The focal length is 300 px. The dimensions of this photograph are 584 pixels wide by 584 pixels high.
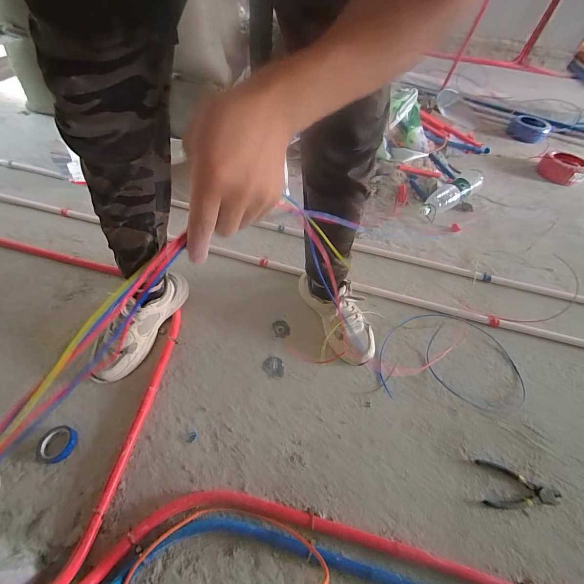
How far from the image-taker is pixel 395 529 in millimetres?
542

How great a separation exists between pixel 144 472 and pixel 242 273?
0.528m

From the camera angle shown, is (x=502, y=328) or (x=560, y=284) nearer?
(x=502, y=328)

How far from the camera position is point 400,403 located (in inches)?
27.26

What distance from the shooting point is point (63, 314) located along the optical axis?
0.800 m

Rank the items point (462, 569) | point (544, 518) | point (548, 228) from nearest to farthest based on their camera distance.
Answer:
point (462, 569)
point (544, 518)
point (548, 228)

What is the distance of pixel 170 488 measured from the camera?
1.808 feet

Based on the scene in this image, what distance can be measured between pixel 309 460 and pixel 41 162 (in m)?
1.471

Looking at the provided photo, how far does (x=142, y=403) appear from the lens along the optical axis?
0.621 m

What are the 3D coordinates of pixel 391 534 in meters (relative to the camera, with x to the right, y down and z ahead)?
(0.178, 0.434, 0.534)

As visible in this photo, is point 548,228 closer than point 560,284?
No

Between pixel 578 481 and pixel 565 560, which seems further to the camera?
pixel 578 481

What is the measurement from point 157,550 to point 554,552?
695 millimetres

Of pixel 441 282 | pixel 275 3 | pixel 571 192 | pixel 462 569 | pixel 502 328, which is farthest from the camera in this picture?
pixel 571 192

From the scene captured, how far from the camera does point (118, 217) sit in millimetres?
525

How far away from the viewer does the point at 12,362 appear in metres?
0.677

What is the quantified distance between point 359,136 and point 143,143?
1.074ft

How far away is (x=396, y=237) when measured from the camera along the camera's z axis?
1058 mm

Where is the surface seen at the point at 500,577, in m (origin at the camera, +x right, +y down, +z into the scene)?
(0.354, 0.485, 0.508)

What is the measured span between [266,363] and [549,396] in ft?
2.283

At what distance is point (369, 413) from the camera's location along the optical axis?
0.672 meters

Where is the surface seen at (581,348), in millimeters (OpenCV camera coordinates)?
(816, 161, 844)

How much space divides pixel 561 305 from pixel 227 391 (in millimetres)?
944
